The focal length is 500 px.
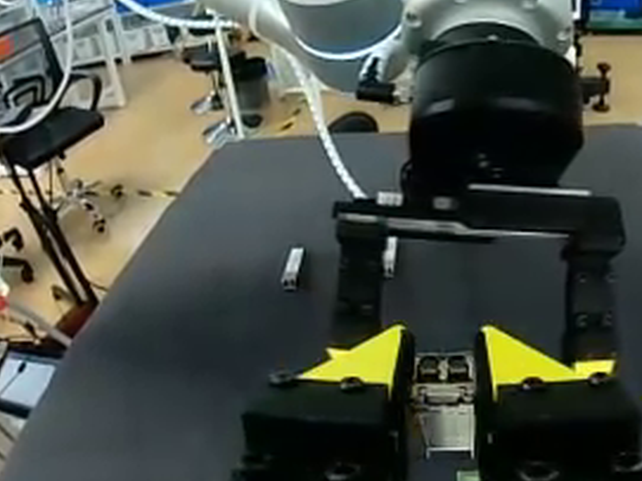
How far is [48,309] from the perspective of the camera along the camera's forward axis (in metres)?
1.818

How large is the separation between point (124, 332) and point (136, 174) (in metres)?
2.284

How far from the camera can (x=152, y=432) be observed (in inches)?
15.09

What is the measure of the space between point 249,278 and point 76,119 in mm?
1820

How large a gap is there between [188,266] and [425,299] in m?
0.267

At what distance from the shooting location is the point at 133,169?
2.621 metres

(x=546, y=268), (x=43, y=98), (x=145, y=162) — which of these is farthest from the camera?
(x=145, y=162)

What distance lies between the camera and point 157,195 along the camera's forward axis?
234.2 cm

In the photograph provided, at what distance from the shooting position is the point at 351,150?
68.7 cm

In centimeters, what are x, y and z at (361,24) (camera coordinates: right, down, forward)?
(2.2, -14.2, 31.0)

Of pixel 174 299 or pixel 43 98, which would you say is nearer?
pixel 174 299

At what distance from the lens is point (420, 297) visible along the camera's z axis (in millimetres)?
450

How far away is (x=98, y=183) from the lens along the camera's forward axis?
256.8cm

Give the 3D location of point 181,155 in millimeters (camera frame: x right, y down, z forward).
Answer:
(-776, -429, 2642)

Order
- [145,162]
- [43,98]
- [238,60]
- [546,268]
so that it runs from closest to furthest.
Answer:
[546,268] < [43,98] < [238,60] < [145,162]

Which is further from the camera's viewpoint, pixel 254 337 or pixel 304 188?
pixel 304 188

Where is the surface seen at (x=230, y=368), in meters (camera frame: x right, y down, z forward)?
(-0.082, 0.112, 0.427)

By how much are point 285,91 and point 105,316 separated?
103.79 inches

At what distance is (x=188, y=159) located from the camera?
2589 mm

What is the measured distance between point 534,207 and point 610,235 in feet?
0.128

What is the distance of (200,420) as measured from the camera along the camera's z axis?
0.387 meters

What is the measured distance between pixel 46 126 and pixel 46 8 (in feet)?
5.336

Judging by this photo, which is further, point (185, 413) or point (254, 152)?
point (254, 152)
